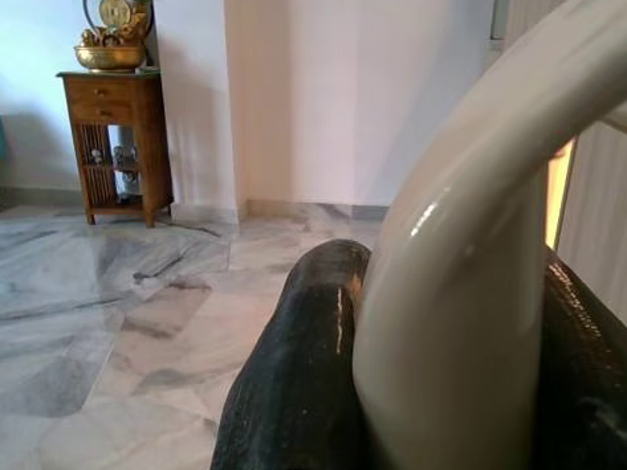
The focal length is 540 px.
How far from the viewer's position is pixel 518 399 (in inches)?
2.26

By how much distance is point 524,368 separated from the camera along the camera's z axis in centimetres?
5.7

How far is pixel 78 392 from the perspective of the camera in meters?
1.310

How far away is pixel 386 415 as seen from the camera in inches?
2.28

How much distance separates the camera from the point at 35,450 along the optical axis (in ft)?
3.716

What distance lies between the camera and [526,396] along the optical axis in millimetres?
58

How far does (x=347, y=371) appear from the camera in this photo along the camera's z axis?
0.204ft

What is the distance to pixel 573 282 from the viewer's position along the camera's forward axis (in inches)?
2.72

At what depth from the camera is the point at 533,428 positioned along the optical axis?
2.33 inches
